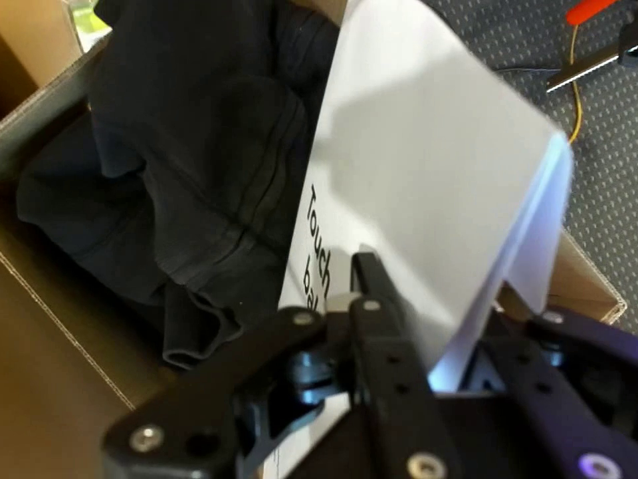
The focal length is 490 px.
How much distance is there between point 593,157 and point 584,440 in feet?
4.397

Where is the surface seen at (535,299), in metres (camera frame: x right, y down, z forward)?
(0.053, 0.015, 0.120)

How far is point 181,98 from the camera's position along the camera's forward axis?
30.8 cm

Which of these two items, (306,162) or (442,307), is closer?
(442,307)

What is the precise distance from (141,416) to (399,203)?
0.096 m

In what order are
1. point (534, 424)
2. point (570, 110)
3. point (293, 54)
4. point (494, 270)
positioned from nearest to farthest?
point (534, 424) → point (494, 270) → point (293, 54) → point (570, 110)

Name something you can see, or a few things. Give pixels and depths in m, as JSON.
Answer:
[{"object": "paper", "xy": [413, 166], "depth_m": 0.148}]

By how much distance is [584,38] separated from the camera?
1.183 m

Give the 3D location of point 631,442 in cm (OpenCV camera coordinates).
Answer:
(4.7, 3.1, 7.5)

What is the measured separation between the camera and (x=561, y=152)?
0.329 feet

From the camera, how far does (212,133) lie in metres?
0.320

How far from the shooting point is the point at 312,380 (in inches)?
4.75

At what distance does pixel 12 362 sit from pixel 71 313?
60 millimetres

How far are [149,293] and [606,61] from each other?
53.4 cm

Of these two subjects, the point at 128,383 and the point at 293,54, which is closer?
the point at 128,383

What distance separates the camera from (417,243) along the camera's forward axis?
141 mm

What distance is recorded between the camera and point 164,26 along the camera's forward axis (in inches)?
12.08

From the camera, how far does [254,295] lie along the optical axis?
1.246ft
